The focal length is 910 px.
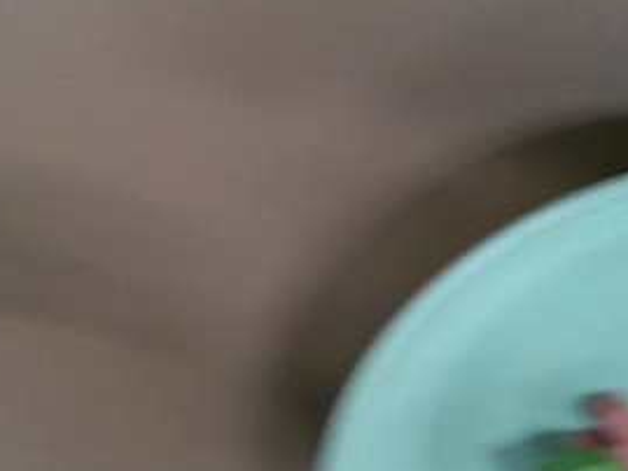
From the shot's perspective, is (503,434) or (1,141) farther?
(503,434)

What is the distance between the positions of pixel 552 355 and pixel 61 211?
13.5 cm

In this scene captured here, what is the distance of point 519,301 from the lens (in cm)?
23.5

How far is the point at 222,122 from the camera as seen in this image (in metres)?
0.22

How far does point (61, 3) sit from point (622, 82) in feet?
0.43

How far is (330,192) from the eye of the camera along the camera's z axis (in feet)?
0.75

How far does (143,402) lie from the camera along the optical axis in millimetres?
255

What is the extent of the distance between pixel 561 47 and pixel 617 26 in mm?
13

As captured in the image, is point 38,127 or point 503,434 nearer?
point 38,127

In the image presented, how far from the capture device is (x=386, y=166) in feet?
0.74

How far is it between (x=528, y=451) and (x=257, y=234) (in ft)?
0.33

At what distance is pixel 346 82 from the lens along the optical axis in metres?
0.22

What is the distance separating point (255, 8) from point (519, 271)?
0.09 metres

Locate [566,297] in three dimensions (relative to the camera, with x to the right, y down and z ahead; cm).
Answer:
(6.5, 1.6, 23.6)

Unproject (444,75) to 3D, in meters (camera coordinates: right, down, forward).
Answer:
(0.031, -0.037, 0.217)

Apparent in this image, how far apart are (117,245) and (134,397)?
1.89 inches

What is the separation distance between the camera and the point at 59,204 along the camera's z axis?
0.750ft

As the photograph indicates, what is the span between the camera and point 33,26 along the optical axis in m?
0.21

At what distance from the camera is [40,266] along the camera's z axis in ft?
0.77

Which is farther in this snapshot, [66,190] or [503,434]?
[503,434]

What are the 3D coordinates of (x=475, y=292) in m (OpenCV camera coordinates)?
(0.040, 0.014, 0.227)
